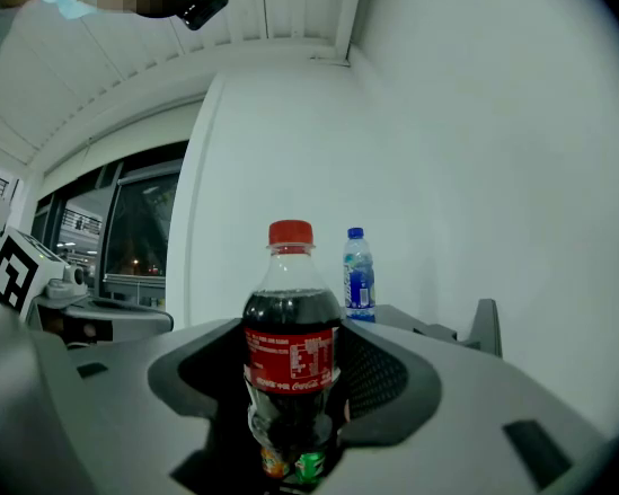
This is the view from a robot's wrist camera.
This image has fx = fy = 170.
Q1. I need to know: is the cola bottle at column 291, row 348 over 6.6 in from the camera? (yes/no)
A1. No

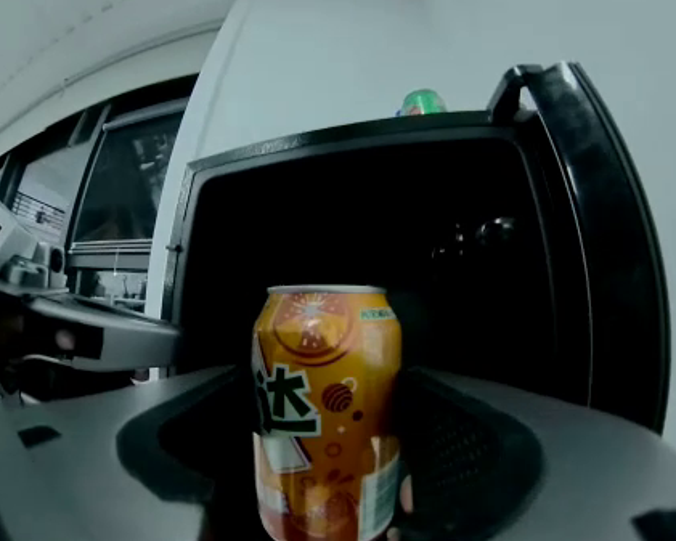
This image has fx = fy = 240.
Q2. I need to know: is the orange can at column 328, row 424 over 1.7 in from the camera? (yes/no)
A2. Yes

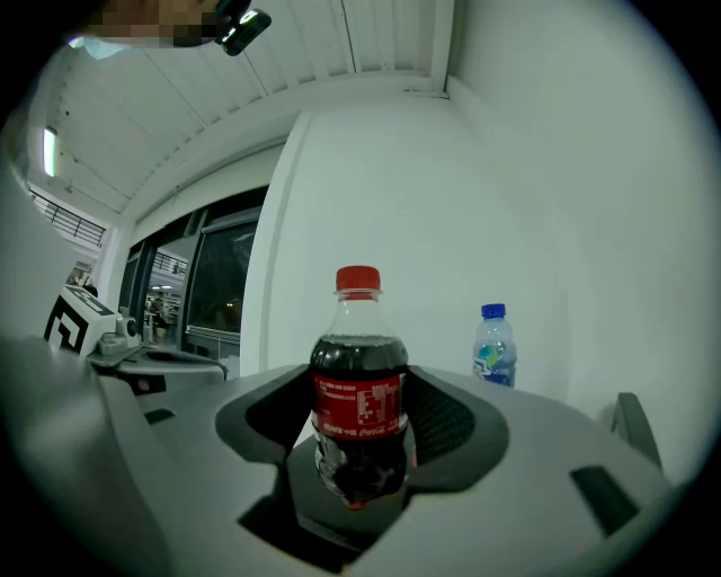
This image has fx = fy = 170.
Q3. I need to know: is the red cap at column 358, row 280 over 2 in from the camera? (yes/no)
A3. Yes

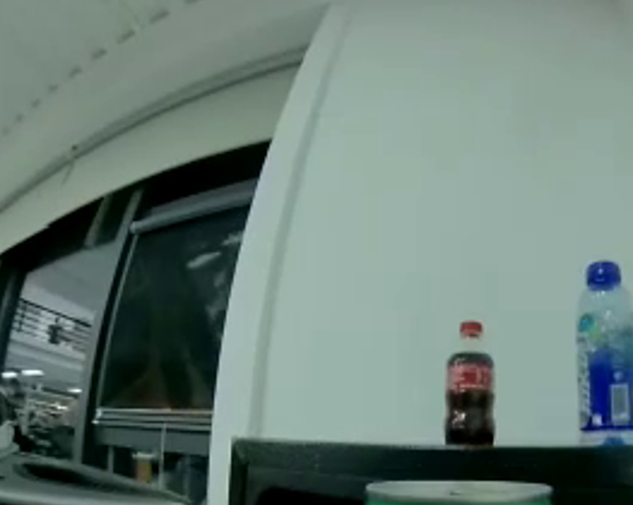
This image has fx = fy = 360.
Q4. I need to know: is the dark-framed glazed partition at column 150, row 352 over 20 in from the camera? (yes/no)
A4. Yes

